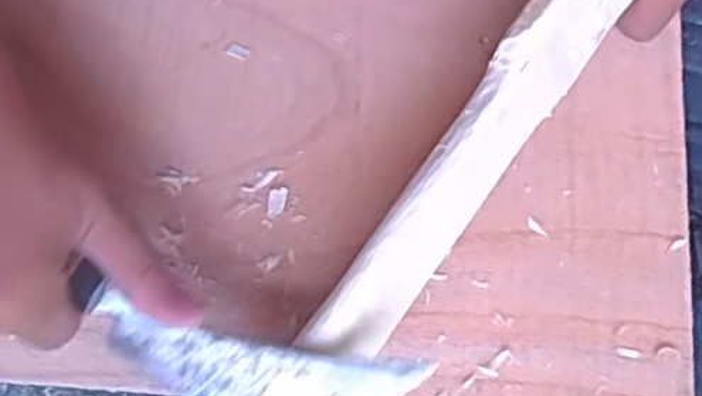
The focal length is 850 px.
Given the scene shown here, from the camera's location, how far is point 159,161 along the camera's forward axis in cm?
34.1

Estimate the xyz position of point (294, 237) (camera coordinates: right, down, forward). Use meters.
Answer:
(-0.023, 0.015, 0.338)

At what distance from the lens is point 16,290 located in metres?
0.255

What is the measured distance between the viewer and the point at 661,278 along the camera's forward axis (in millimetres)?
347

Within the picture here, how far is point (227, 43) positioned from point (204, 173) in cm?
5.7

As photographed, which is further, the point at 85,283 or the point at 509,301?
the point at 509,301

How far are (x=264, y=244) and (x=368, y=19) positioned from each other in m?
0.106

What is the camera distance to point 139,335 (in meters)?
0.292

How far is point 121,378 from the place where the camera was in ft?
1.061

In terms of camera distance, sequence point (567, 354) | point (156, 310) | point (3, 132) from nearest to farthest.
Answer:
point (3, 132) < point (156, 310) < point (567, 354)

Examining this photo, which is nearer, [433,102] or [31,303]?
[31,303]

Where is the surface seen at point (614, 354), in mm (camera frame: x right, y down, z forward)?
(100, 59, 339)

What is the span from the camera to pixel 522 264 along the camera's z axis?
34.2 centimetres

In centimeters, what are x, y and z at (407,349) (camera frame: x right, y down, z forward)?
(2.1, 5.8, 33.3)

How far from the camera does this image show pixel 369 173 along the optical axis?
1.140 ft

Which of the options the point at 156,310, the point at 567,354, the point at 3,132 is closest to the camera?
the point at 3,132

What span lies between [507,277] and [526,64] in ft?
0.283

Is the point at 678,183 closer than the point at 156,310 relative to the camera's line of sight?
No

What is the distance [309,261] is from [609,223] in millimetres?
121

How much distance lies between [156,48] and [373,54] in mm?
92

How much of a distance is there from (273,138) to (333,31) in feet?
0.176

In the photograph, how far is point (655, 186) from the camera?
35.5 centimetres

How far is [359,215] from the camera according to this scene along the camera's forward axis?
34.4cm
